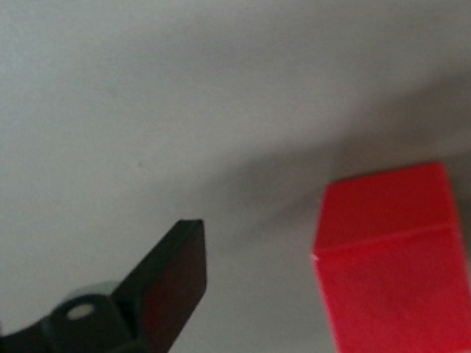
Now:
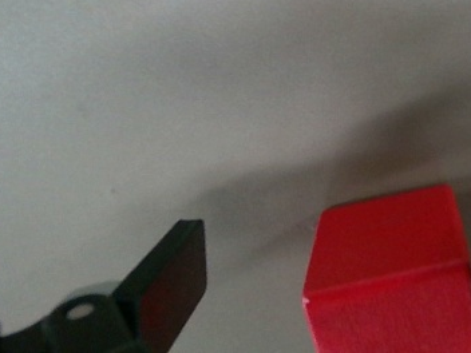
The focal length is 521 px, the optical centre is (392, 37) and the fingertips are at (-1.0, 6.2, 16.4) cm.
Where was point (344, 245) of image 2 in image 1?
[348, 212]
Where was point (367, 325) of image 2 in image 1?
[369, 279]
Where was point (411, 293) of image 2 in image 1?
[407, 252]
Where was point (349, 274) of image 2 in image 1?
[353, 235]
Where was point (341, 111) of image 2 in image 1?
[346, 95]
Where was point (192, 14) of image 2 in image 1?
[212, 6]
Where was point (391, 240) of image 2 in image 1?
[390, 207]
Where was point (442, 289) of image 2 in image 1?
[434, 249]
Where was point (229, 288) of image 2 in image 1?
[243, 254]
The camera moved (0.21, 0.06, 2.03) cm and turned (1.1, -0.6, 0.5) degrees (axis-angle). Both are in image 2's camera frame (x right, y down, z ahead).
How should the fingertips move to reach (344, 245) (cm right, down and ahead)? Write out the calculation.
Match in image 1: (348, 212)
Lens distortion: small
With the camera's turn undone = (348, 212) rotated by (-1.1, 0.6, -0.5) degrees = (355, 223)
Shift in y = 223 - 245 = -22 px
Pixels from centre = 223 - 37 = 186 px
Depth = (focal length × move down - pixels from centre × move ahead) / shift = (521 × 0.06 - 186 × 2.03) / (-22) = (31.26 - 377.58) / (-22) = -346.32 / (-22) = 15.7 cm
Right of the camera = (x - centre x) × depth / focal length = (344 - 392) × 15.7 / 521 = -1.4 cm
Down from the camera = (y - centre y) × depth / focal length = (245 - 37) × 15.7 / 521 = 6.3 cm
Offset = (right, down, depth) - fingertips = (-1.4, 6.3, 15.7) - (-1.0, 6.2, 16.4) = (-0.4, 0.1, -0.7) cm
Is that point where the fingertips would close? yes
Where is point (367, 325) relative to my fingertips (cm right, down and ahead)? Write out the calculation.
Match in image 1: (369, 279)
Lens distortion: small
With the camera's turn undone = (369, 279) rotated by (-1.1, 0.6, -0.5) degrees = (376, 291)
Shift in y = 291 - 325 = -34 px
Pixels from centre = 291 - 37 = 254 px
Depth = (focal length × move down - pixels from centre × move ahead) / shift = (521 × 0.06 - 254 × 2.03) / (-34) = (31.26 - 515.62) / (-34) = -484.36 / (-34) = 14.2 cm
Right of the camera = (x - centre x) × depth / focal length = (367 - 392) × 14.2 / 521 = -0.7 cm
Down from the camera = (y - centre y) × depth / focal length = (325 - 37) × 14.2 / 521 = 7.8 cm
Offset = (right, down, depth) - fingertips = (-0.7, 7.8, 14.2) - (-1.0, 6.2, 16.4) = (0.3, 1.6, -2.2) cm
Is that point where the fingertips would close? maybe
